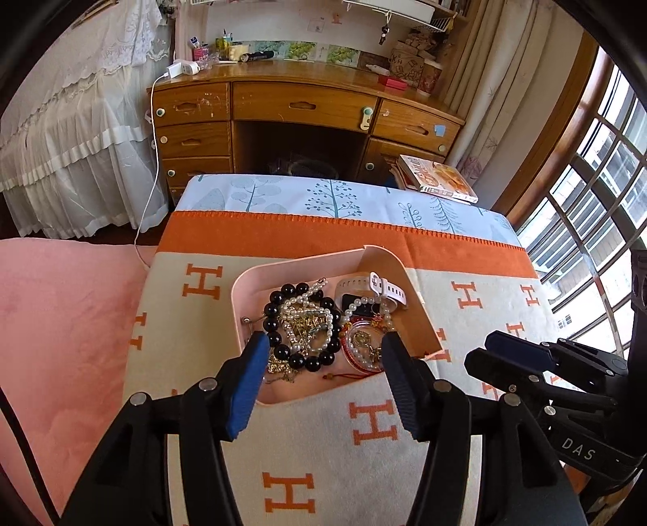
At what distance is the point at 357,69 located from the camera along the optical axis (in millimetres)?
871

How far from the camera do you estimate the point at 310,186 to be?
15.12 inches

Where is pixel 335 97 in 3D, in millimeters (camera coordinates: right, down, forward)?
(42, -579, 663)

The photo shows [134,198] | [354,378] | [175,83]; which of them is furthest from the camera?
[134,198]

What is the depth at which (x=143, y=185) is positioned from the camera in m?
0.825

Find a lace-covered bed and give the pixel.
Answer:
(73,134)

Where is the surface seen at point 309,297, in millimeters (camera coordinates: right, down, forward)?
(-13, 24, 259)

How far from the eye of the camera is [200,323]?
0.236 meters

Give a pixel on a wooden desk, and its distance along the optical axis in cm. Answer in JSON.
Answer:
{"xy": [307, 109], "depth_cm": 70.4}

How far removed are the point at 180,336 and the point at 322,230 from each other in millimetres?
218

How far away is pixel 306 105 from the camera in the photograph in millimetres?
690

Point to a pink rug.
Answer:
(61,304)

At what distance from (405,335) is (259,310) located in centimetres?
15.9

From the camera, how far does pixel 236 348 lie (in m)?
0.229

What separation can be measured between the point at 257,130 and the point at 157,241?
69.9 cm

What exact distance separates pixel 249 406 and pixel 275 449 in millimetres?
148

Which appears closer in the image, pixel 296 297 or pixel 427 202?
pixel 296 297

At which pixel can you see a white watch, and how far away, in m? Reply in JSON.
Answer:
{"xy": [384, 287], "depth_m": 0.227}

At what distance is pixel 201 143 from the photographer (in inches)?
30.60

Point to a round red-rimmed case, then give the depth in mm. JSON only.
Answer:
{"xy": [362, 346], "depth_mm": 245}

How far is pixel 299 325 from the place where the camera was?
237 millimetres

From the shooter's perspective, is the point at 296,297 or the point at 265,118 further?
the point at 265,118

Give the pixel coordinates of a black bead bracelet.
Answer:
(299,360)
